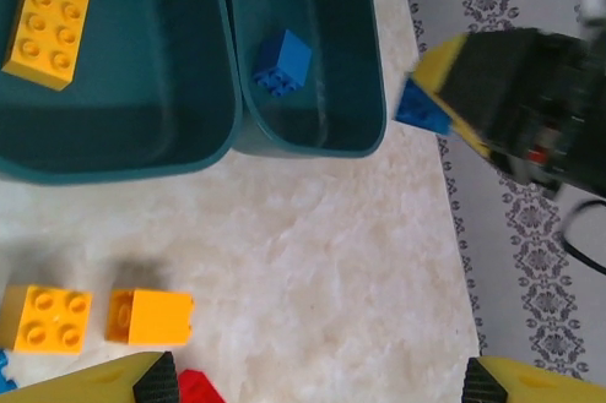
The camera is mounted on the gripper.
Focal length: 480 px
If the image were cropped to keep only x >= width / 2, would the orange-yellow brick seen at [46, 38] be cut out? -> Yes
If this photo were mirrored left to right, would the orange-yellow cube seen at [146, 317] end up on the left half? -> No
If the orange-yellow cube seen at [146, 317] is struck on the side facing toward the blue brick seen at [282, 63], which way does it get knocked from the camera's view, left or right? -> Left
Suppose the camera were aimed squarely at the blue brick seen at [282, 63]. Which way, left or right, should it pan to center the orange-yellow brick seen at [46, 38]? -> Left
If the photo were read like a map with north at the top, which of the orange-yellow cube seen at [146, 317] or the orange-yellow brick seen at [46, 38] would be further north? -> The orange-yellow brick
